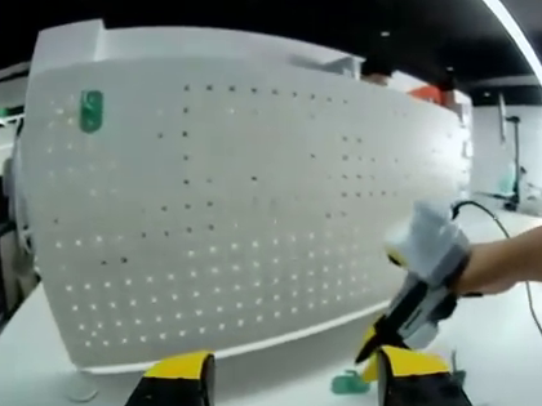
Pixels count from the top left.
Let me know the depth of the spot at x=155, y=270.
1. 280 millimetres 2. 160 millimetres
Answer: 1
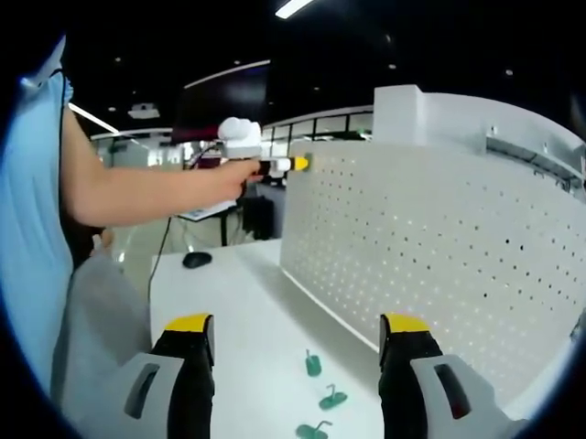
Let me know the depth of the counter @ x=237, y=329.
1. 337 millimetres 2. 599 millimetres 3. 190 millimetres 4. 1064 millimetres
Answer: 1
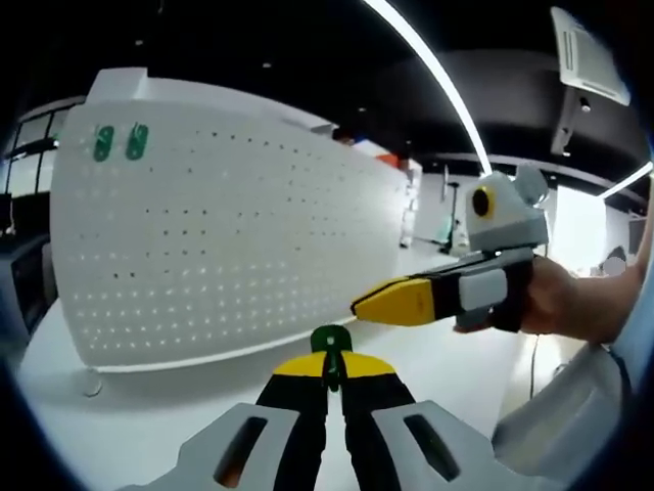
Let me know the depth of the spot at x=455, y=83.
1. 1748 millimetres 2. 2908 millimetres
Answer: 1
